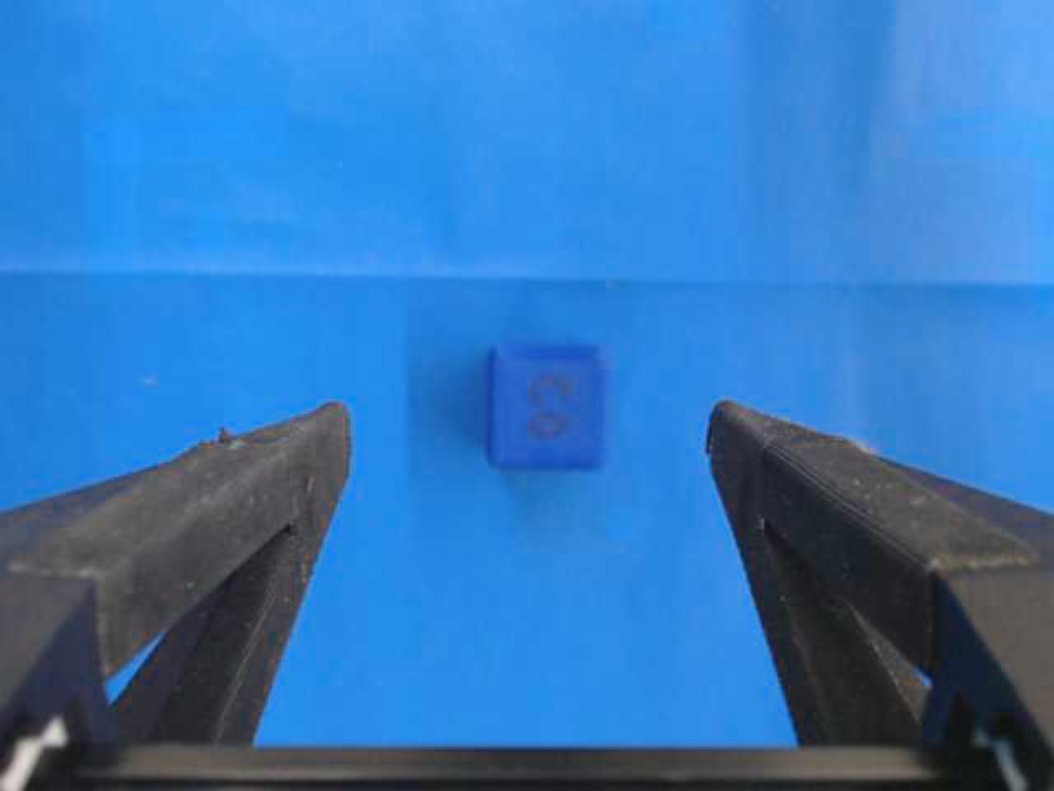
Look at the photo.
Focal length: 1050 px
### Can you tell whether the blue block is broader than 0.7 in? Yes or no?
Yes

